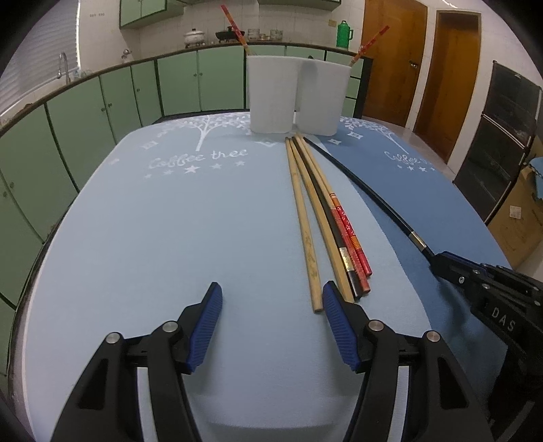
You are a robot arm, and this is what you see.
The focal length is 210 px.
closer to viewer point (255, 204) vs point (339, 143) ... Point (255, 204)
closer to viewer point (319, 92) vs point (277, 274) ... Point (277, 274)
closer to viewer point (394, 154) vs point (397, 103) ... Point (394, 154)
